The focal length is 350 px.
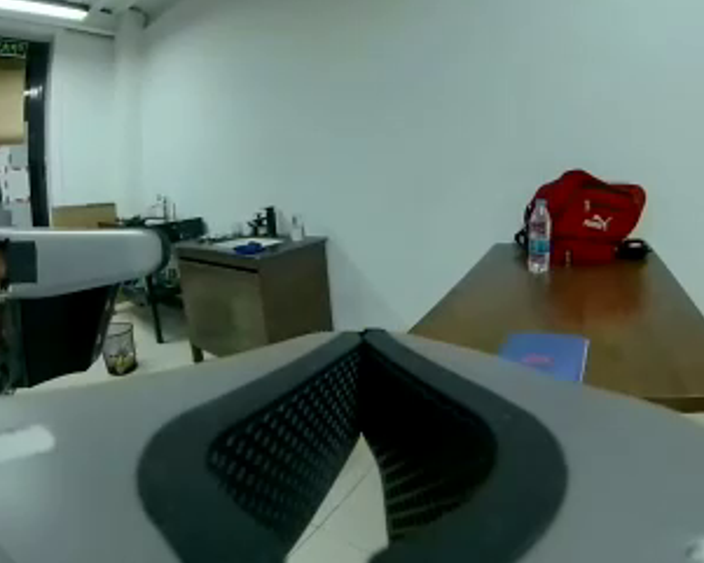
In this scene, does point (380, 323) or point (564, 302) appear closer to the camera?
point (564, 302)

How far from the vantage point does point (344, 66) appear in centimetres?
155.2

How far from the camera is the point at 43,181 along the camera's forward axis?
2.82 m

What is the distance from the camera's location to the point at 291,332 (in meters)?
1.84

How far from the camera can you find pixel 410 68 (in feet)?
4.50

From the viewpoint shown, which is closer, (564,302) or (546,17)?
(564,302)

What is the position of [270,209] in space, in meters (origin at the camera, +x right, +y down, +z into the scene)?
(-0.502, -0.425, 2.108)

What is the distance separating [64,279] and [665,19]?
65.44 inches

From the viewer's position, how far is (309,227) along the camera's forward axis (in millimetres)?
1984

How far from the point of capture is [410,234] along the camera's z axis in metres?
1.65

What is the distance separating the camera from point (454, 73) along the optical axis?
127.5 cm

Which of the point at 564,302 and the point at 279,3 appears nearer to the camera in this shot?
the point at 564,302

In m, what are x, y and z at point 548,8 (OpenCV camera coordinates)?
(0.780, -1.008, 0.971)

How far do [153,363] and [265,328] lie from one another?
42.09 inches

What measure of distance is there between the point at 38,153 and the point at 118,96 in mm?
1002

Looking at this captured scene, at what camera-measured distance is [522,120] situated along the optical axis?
3.926ft

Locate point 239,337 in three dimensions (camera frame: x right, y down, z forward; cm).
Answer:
(-57.9, 30.6, 187.9)

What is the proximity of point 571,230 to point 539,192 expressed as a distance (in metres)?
0.19

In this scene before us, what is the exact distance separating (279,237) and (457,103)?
4.100 ft

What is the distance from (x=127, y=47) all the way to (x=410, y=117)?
3.13 metres

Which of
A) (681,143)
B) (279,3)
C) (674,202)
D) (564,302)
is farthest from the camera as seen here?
(279,3)

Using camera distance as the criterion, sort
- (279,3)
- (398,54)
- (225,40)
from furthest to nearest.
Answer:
1. (225,40)
2. (279,3)
3. (398,54)

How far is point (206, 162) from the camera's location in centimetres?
239.8
